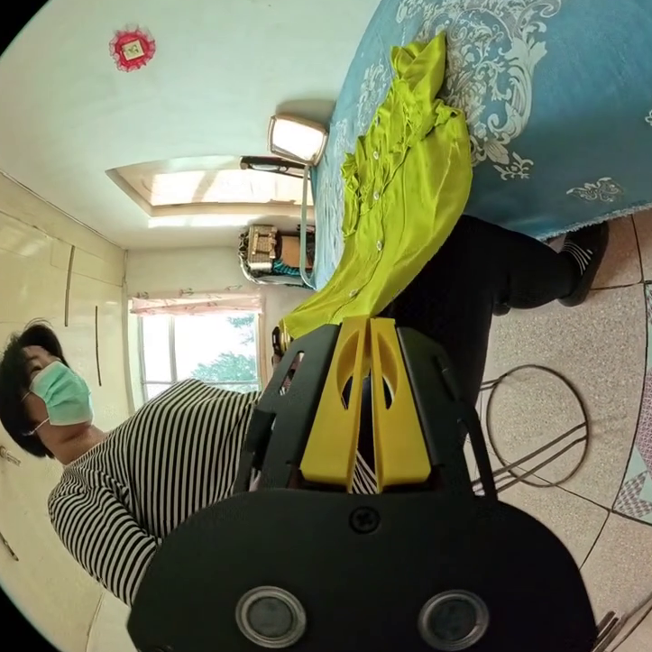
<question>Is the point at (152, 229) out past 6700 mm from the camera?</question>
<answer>no</answer>
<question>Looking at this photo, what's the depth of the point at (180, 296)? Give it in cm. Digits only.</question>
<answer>451.6</answer>
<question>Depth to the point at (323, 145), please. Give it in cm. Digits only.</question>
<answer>181.1</answer>
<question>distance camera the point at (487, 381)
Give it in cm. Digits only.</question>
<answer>112.6</answer>
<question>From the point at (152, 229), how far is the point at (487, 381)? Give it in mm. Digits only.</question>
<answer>4959</answer>
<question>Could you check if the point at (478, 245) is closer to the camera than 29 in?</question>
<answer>yes</answer>
